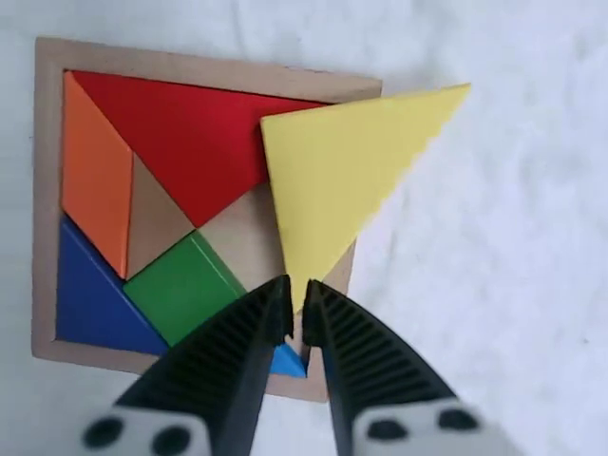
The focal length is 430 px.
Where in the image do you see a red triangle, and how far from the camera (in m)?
[191, 133], 0.153 m

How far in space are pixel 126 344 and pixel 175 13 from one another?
0.404 ft

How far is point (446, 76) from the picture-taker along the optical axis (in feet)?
0.500

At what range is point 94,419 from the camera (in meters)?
0.075

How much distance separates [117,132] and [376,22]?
0.099 metres

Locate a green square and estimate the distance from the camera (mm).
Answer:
[185, 286], 161 mm

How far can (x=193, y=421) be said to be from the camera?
7.5cm

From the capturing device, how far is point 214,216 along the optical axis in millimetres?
158

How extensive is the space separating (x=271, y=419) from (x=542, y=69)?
0.559 feet

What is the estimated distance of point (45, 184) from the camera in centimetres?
15.8

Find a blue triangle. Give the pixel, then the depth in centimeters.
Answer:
(90, 295), 16.3 centimeters

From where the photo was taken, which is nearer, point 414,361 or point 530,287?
point 414,361

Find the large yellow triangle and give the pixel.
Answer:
(342, 181)

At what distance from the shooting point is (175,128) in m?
0.153

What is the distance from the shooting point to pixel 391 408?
0.263ft

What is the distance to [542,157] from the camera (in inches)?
6.20

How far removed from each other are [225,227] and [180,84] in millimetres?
53

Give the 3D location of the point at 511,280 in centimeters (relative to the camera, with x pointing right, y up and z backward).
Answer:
(7.7, -2.0, -16.7)

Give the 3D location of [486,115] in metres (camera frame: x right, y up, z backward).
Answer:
(0.063, 0.041, -0.155)
